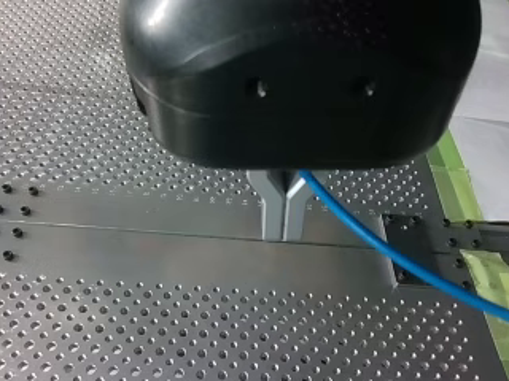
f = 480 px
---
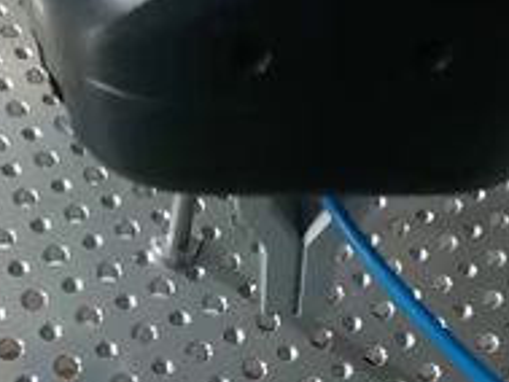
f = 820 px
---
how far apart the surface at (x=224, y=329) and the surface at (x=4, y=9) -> around 0.181m
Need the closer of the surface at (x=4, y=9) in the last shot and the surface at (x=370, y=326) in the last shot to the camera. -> the surface at (x=370, y=326) in the last shot
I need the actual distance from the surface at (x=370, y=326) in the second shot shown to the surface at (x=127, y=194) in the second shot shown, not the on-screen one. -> around 0.104m
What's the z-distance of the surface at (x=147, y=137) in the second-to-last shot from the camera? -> around 0.645m
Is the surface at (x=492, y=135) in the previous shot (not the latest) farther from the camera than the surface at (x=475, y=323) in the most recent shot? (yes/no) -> yes
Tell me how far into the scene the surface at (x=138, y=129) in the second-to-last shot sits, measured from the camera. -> around 0.652m
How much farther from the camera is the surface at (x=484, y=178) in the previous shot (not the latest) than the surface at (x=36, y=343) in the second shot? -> 0.401m
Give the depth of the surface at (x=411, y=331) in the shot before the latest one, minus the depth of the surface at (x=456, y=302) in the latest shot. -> 0.192m
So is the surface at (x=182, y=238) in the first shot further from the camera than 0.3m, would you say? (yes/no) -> yes
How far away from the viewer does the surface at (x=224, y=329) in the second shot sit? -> around 0.285m
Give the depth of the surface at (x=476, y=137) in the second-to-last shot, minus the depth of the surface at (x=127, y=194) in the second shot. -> 0.413m
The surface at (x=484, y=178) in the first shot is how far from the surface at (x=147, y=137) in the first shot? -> around 0.462m
